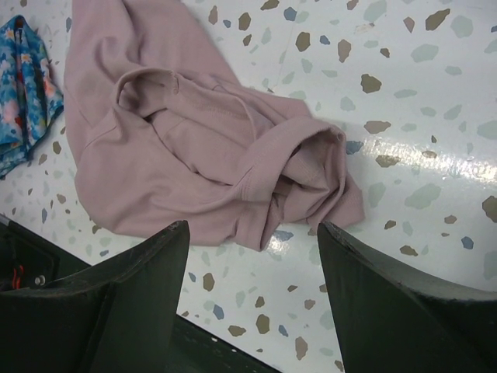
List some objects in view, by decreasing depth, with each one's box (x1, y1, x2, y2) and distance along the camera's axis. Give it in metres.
blue floral fabric: [0, 16, 63, 176]; 0.412 m
pink fabric garment: [64, 0, 363, 250]; 0.325 m

